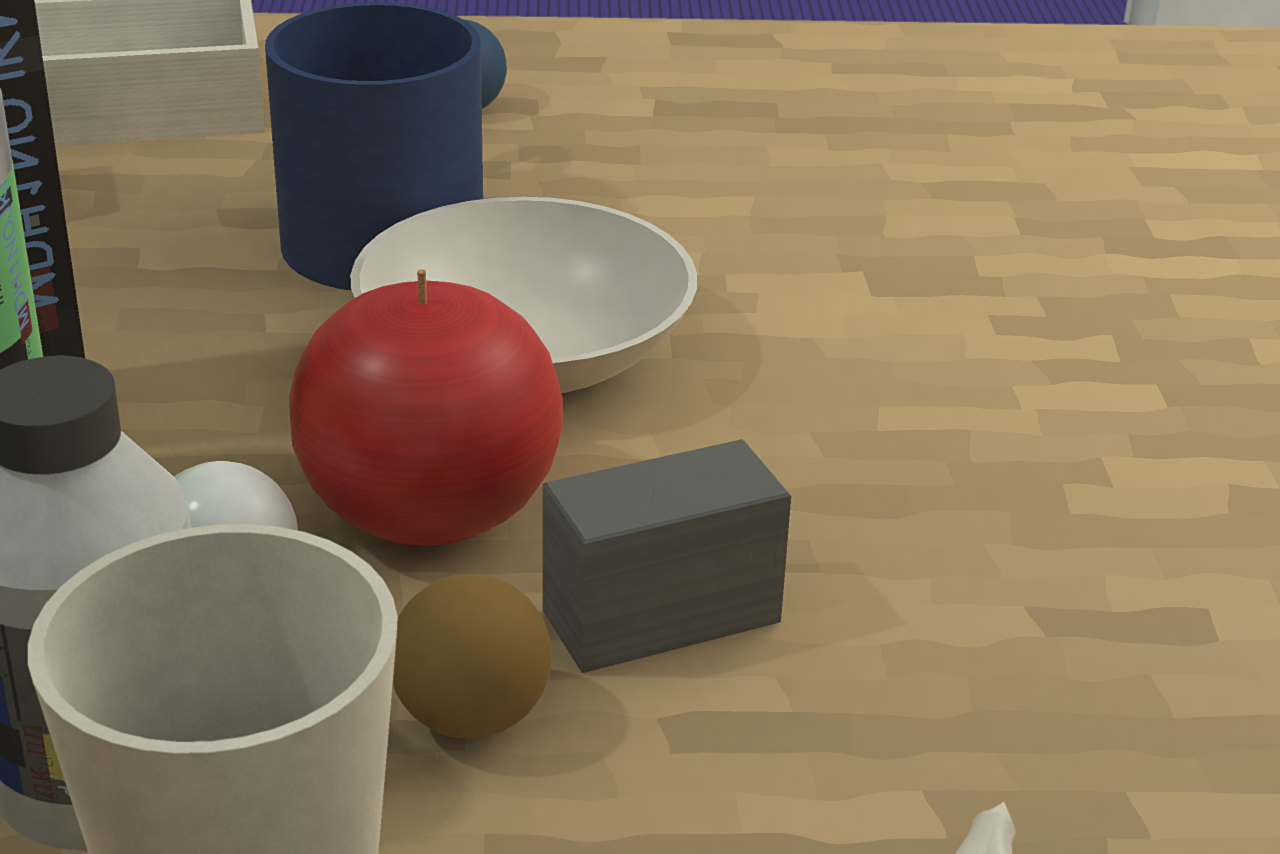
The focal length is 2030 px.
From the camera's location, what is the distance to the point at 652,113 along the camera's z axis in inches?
34.40

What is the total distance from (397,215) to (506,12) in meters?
2.796

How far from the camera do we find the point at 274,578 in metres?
0.438

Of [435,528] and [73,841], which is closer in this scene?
[73,841]

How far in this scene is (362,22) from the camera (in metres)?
0.756

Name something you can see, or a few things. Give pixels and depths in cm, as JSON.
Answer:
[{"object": "mug", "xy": [369, 129], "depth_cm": 70.1}, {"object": "ball", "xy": [470, 656], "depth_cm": 51.0}]

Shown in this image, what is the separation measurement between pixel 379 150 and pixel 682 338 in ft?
0.408

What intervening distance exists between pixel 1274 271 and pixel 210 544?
478 mm

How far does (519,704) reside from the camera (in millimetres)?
519

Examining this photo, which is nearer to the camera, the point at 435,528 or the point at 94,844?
the point at 94,844

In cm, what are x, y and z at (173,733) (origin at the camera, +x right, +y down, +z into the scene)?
(-10.3, 6.8, 45.0)

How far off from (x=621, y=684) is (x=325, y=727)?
180 millimetres

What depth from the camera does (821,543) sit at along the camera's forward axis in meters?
0.614

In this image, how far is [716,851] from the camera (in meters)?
0.504

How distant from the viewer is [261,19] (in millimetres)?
951

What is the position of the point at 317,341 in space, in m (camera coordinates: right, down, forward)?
(-0.093, -0.025, 0.584)

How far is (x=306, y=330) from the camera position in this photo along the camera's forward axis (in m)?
0.712

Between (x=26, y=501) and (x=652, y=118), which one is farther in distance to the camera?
(x=652, y=118)
